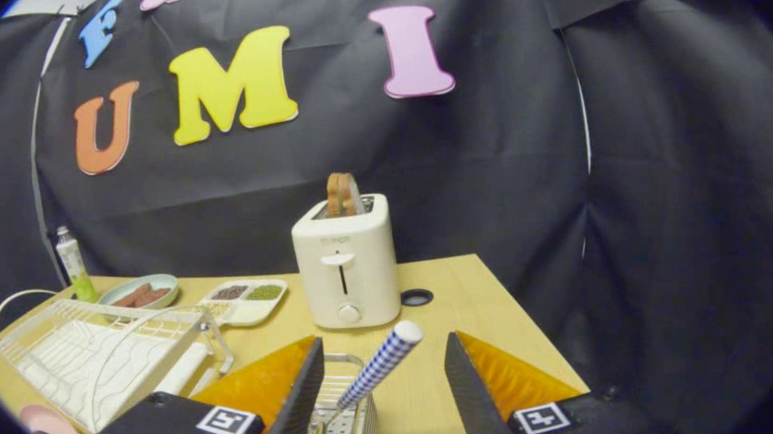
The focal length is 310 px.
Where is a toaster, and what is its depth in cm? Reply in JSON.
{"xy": [343, 243], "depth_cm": 35.0}
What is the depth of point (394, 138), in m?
0.682
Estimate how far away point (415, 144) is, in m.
0.689
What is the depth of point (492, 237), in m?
0.748
